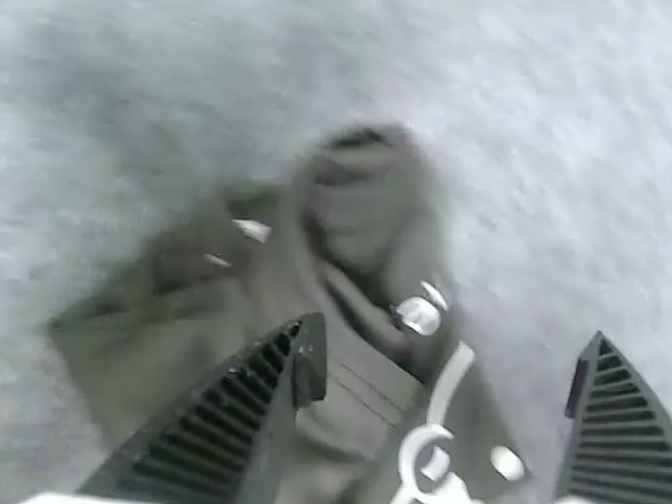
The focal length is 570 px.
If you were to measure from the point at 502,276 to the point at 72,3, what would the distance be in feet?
0.642

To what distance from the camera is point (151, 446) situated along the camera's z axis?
0.090 m

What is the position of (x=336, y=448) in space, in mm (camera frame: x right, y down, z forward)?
(0, 78, 229)

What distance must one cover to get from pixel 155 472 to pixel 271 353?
0.121 ft

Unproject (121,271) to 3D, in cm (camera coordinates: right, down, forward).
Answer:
(-8.1, 0.7, 22.0)

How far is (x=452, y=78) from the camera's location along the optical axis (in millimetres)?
231

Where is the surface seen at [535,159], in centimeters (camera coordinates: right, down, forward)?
(8.4, -3.9, 23.6)

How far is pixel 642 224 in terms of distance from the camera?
242 millimetres

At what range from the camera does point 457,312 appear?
0.768 ft

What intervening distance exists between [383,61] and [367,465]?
16.1 centimetres

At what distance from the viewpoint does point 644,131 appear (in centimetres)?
24.1

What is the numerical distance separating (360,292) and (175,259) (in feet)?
0.238

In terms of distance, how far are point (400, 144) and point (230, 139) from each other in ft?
0.220

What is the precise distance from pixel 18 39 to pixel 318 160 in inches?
4.59

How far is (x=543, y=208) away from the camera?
237 mm

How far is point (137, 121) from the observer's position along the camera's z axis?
0.218 metres

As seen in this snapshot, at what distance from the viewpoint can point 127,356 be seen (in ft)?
0.725

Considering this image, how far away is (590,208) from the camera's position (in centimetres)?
24.0
